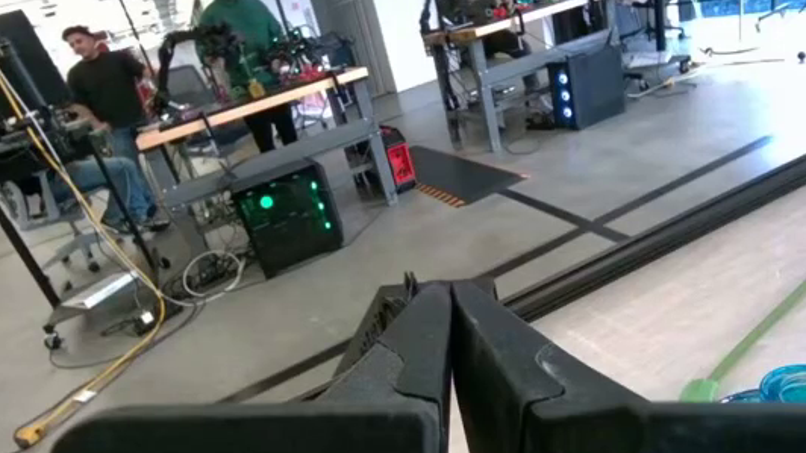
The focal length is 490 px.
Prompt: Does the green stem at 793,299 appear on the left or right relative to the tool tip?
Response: right

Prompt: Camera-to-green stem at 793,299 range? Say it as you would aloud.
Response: thirty-five centimetres

